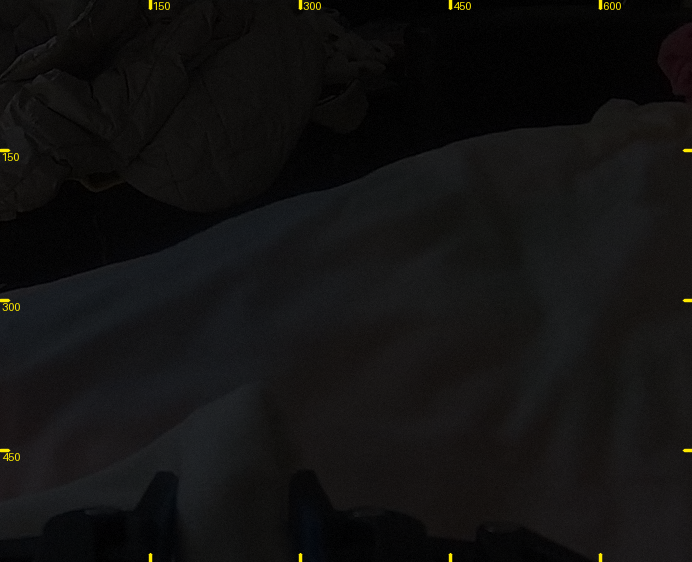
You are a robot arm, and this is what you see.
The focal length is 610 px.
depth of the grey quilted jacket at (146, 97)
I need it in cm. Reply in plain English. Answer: Roughly 76.9cm from the viewpoint.
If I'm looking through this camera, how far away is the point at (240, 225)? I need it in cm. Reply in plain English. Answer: Close to 30.2cm.
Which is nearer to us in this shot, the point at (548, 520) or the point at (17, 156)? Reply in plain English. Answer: That would be the point at (548, 520).
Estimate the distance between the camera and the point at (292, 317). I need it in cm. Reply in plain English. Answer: 24.5cm, roughly.
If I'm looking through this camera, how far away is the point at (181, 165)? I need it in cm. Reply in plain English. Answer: Roughly 77.9cm from the viewpoint.
